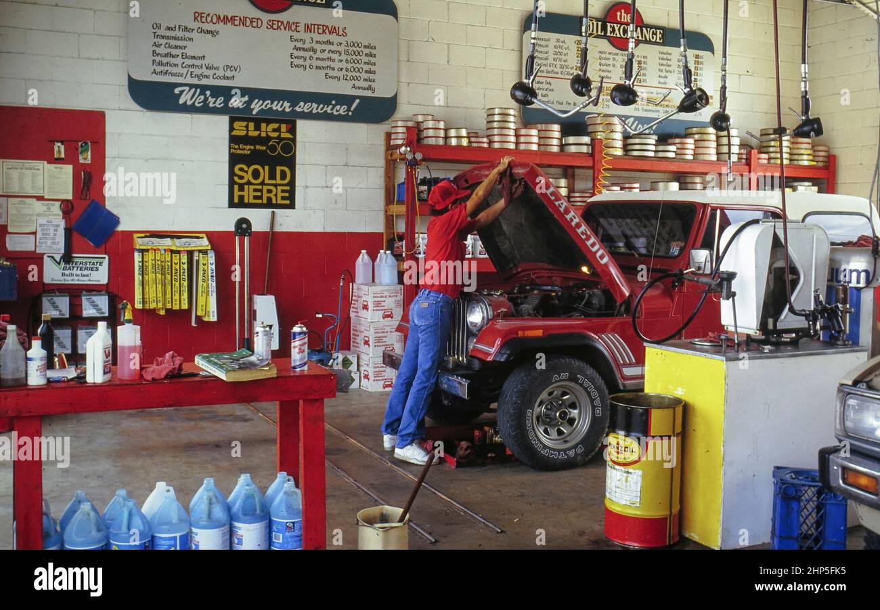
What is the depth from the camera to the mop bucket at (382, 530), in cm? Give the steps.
Opposite edges: (357, 526), (409, 527)
Actual size across the line of sight ≈ 20.2 cm
Apparent size = √((409 - 357)² + (527 - 526)²) = 52 px
Focal length ≈ 830 px
Depth = focal length · actual size / apparent size = 830 · 20.2 / 52 = 322.4 cm
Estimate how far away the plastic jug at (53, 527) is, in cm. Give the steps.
Opposite edges: (46, 498), (48, 549)
Actual size across the line of sight ≈ 19.3 cm
Apparent size = √((48 - 46)² + (549 - 498)²) = 51 px
Depth = focal length · actual size / apparent size = 830 · 19.3 / 51 = 314.1 cm
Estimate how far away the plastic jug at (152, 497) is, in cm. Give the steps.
Opposite edges: (165, 481), (144, 515)
Actual size across the line of sight ≈ 15.6 cm
Apparent size = √((165 - 144)² + (515 - 481)²) = 40 px
Depth = focal length · actual size / apparent size = 830 · 15.6 / 40 = 323.7 cm
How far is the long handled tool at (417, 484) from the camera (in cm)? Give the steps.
Opposite edges: (432, 452), (400, 523)
Actual size across the line of sight ≈ 30.2 cm
Apparent size = √((432 - 400)² + (523 - 452)²) = 78 px
Depth = focal length · actual size / apparent size = 830 · 30.2 / 78 = 321.4 cm
